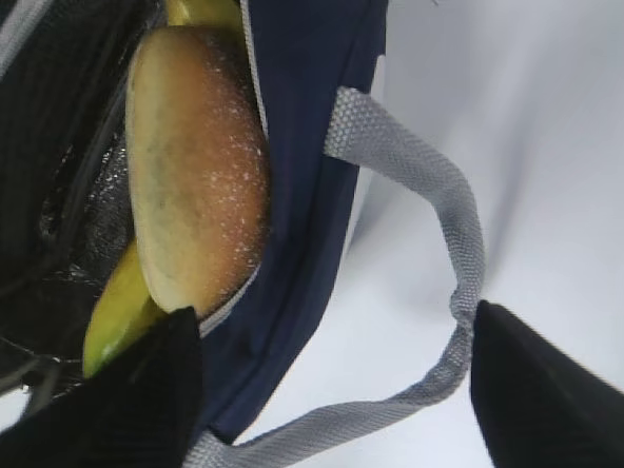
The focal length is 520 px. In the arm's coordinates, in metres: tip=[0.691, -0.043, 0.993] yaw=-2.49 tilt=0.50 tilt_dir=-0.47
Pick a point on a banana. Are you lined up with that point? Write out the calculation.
Banana: at (121, 310)
Spot straight below the gripper: (404, 280)
Offset right in the picture ≈ -0.106 m
Offset up in the picture ≈ -0.005 m
Picture right, in the arm's axes = (cos(yaw), sin(yaw)) = (cos(-2.49), sin(-2.49)) = (-0.795, -0.606)
Picture up, in the arm's axes = (-sin(yaw), cos(yaw)) = (0.606, -0.795)
Move = offset right × picture right + offset up × picture up = -0.106 × (-0.795, -0.606) + (-0.005) × (0.606, -0.795) = (0.081, 0.068) m
Target = tip + move = (0.691, -0.043) + (0.081, 0.068) = (0.772, 0.025) m
Length of the move = √(0.081² + 0.068²) = 0.106 m
Lined up (within 0.02 m)? 0.106 ≥ 0.02, so no
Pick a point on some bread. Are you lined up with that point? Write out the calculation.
Bread: at (195, 179)
Spot straight below the gripper: (404, 280)
Offset right in the picture ≈ -0.053 m
Offset up in the picture ≈ 0.043 m
Picture right, in the arm's axes = (cos(yaw), sin(yaw)) = (cos(-2.49), sin(-2.49)) = (-0.795, -0.606)
Picture up, in the arm's axes = (-sin(yaw), cos(yaw)) = (0.606, -0.795)
Move = offset right × picture right + offset up × picture up = -0.053 × (-0.795, -0.606) + 0.043 × (0.606, -0.795) = (0.068, -0.002) m
Target = tip + move = (0.691, -0.043) + (0.068, -0.002) = (0.759, -0.045) m
Length of the move = √(0.068² + (-0.002)²) = 0.068 m
Lined up (within 0.02 m)? 0.068 ≥ 0.02, so no
